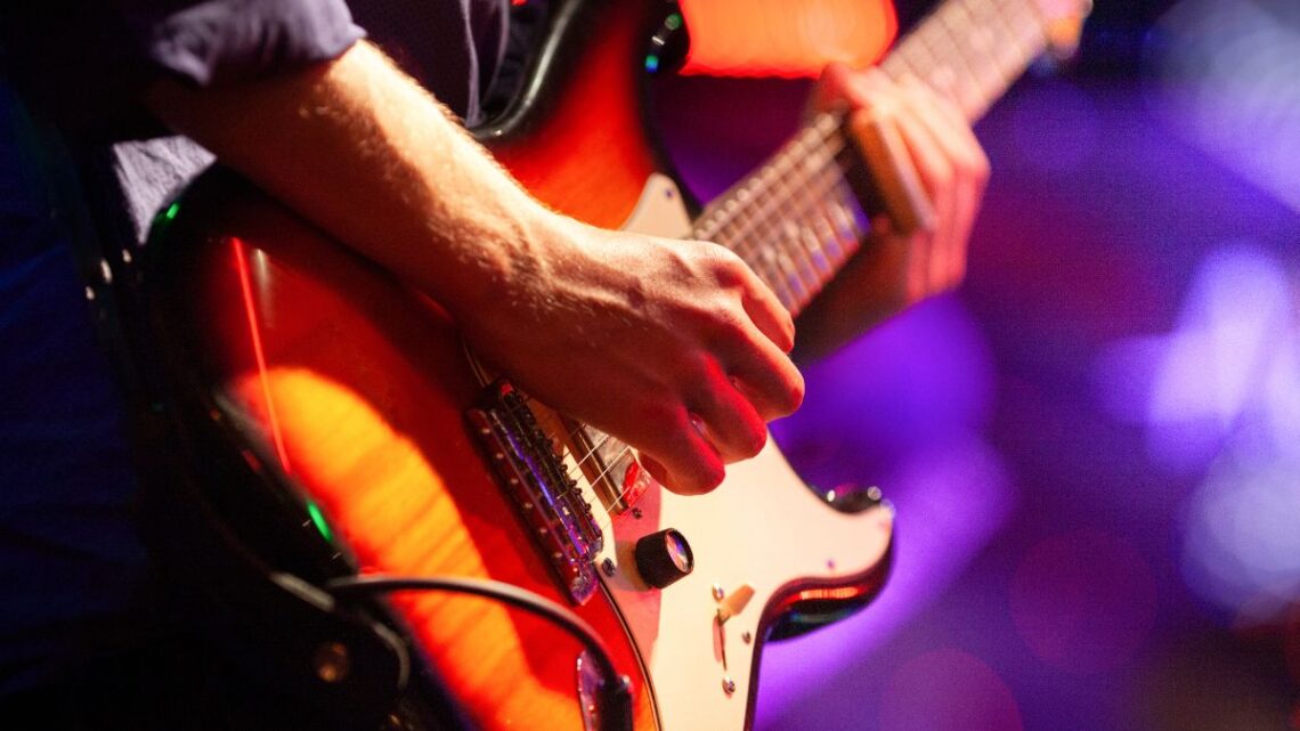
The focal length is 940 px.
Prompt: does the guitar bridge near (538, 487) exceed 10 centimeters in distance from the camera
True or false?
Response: true

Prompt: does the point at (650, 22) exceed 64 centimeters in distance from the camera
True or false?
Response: false

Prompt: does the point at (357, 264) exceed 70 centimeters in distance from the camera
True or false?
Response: false

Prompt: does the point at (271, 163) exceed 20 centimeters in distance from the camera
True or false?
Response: true

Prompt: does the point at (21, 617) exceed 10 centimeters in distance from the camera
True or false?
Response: true

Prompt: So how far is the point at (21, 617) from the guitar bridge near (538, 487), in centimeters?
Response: approx. 16.5 centimeters

